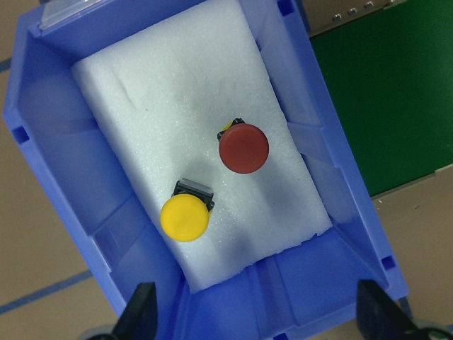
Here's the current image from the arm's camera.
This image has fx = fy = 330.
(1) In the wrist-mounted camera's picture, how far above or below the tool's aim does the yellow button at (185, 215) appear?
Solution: 0.5 inches up
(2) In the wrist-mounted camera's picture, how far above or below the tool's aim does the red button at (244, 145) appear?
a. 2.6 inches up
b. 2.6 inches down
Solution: a.
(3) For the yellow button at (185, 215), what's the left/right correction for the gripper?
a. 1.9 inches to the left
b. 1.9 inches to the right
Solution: a.
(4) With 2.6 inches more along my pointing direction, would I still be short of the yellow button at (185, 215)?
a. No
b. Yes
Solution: b.
